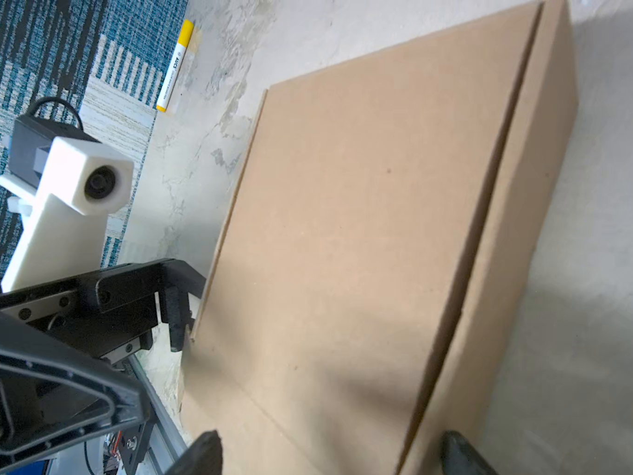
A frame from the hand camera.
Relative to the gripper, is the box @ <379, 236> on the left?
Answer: No.
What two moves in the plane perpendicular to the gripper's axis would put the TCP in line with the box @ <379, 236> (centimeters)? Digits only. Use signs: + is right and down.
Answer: 1.9, -4.9
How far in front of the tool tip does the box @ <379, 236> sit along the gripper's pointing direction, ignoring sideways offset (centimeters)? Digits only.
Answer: 4.2
